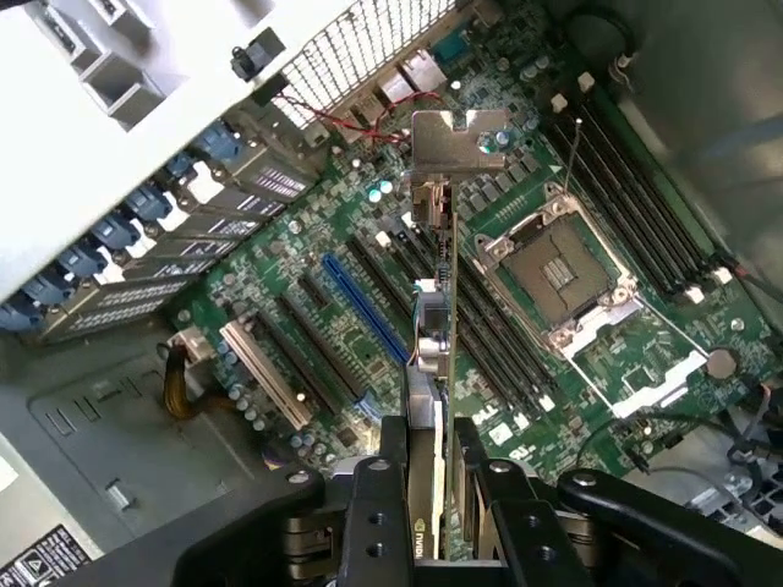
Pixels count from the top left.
Which way should the camera pan to push the empty CPU socket at (562, 275) out of the frame as quickly as possible: left or right?
Answer:
Left
If I put my fingers on the right side of the empty CPU socket at (562, 275), from the camera's view, are they between the empty CPU socket at (562, 275) and the gpu at (428, 356)?
Answer:
No
Considering only the gpu at (428, 356) and the empty CPU socket at (562, 275), is the gpu at (428, 356) in the background or the foreground?
Answer:
The foreground
